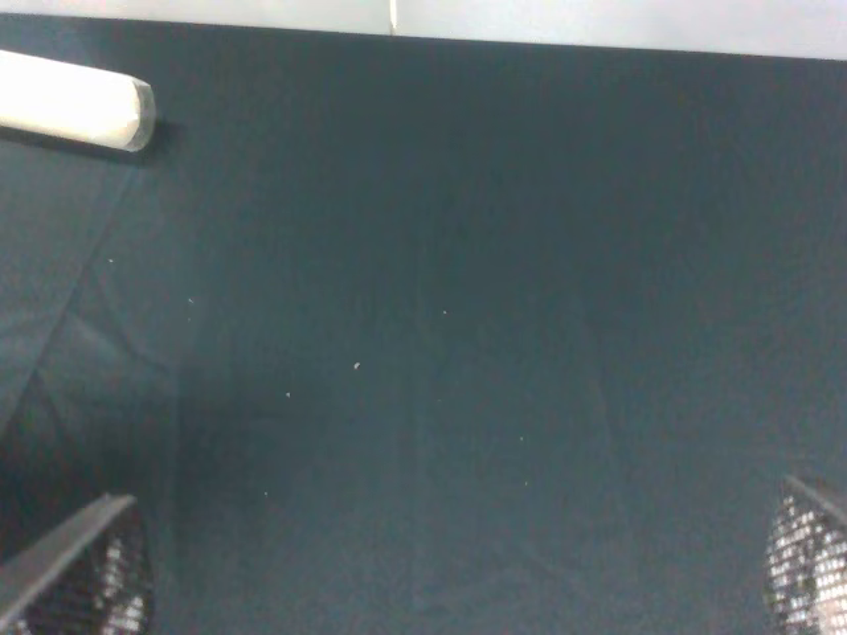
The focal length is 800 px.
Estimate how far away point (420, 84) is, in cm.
60.7
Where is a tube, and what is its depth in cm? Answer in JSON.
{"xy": [73, 113], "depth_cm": 53.4}
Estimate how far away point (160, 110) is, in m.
0.583
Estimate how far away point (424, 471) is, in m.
0.405
